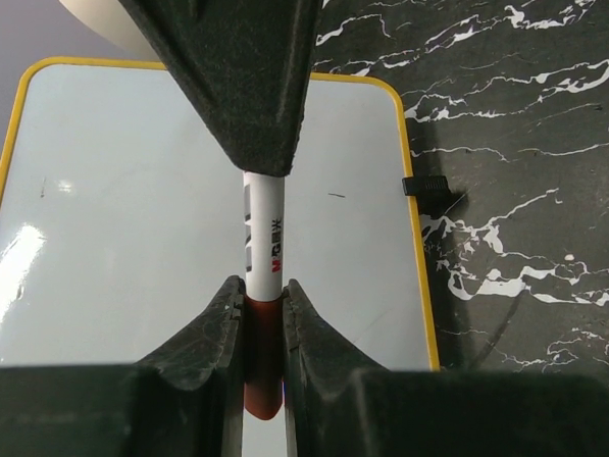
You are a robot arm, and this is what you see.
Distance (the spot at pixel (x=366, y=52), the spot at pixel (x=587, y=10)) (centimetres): 17.9
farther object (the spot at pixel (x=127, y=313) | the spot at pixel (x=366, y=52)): spot at pixel (x=366, y=52)
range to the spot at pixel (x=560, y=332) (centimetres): 25.9
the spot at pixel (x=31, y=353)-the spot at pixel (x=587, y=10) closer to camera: spot at pixel (x=31, y=353)
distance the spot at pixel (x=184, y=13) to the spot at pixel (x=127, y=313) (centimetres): 20.5
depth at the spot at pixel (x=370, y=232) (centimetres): 29.9
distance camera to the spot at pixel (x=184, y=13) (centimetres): 8.4
